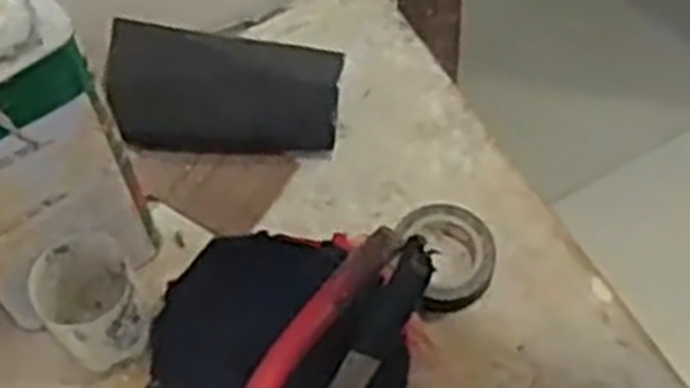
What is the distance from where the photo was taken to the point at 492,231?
70.4cm

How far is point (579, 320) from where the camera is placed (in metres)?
0.68

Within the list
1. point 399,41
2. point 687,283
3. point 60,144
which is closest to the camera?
point 60,144

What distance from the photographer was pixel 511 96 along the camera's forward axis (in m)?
1.99

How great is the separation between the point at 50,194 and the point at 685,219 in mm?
1559

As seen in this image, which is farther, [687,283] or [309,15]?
[687,283]

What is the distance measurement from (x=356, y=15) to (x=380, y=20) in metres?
0.02

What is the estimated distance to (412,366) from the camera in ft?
2.03

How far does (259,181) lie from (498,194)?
0.16 m

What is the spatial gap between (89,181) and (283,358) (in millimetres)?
145

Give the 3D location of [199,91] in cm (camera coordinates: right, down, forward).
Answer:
(-9.7, -6.9, 72.6)

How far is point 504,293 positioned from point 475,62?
1303 millimetres

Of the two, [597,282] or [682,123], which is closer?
[597,282]

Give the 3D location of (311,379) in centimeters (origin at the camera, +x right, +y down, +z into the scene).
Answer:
(-1.8, 9.7, 58.2)

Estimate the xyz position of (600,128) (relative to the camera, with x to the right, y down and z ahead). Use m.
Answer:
(0.468, -0.121, 2.015)

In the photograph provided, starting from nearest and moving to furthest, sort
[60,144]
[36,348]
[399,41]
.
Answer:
1. [60,144]
2. [36,348]
3. [399,41]

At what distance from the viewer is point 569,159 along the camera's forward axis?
2041 millimetres

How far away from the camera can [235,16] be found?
2.819 ft

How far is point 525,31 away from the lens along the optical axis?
191.9 cm

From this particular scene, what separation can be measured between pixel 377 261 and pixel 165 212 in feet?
0.67

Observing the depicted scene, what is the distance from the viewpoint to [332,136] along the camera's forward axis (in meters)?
0.73

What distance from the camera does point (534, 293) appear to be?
0.69m

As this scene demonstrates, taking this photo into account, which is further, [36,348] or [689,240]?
[689,240]
